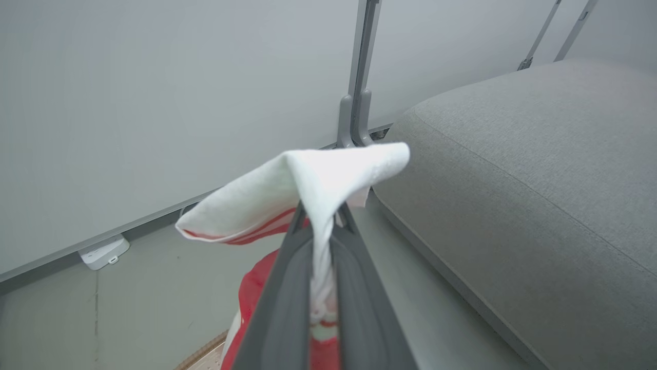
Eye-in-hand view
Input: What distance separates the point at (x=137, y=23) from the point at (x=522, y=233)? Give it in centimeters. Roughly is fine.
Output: ~67 cm
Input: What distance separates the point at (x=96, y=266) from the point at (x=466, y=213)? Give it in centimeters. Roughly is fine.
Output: ~81 cm
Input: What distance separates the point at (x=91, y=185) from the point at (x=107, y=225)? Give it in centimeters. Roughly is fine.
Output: ~12 cm
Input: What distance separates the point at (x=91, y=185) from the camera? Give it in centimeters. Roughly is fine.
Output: ~49 cm
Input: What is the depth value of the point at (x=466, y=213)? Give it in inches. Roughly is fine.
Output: ~17 in
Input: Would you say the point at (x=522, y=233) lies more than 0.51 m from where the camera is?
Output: no
